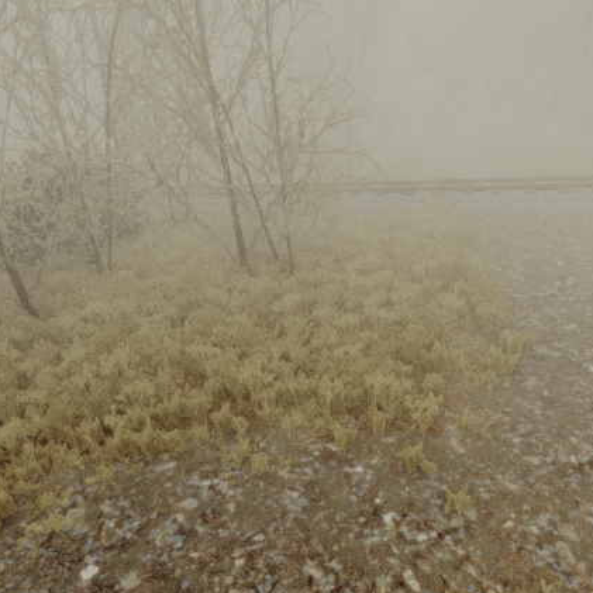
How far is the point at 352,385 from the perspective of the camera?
6.60m

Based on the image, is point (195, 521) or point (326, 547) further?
point (195, 521)

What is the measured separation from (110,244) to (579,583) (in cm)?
1176

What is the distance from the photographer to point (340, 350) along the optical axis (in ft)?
22.6

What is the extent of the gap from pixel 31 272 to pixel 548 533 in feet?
44.9

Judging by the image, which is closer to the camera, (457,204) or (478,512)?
(478,512)

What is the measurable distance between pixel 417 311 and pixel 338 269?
3.21 m

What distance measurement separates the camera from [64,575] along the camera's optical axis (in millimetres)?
4324

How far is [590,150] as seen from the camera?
77.4 feet

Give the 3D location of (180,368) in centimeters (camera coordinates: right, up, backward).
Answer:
(-199, -126, -783)

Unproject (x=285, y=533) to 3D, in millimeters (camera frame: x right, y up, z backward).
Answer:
(-109, -2423, -4504)

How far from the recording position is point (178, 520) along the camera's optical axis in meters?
4.80

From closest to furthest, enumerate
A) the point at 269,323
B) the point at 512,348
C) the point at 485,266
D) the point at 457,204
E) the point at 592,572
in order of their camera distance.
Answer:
the point at 592,572, the point at 512,348, the point at 269,323, the point at 485,266, the point at 457,204

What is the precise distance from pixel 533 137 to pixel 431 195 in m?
23.0

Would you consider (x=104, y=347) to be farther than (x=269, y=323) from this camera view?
No

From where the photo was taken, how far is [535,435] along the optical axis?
5.43 meters

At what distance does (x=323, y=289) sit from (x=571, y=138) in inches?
1162

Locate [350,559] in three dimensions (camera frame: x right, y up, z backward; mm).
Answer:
(512, -2503, -4153)

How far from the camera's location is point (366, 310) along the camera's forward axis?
7.91 metres

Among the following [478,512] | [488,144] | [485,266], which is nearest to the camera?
[478,512]

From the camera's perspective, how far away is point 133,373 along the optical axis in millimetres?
6894

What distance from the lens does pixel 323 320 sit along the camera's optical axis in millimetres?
8577
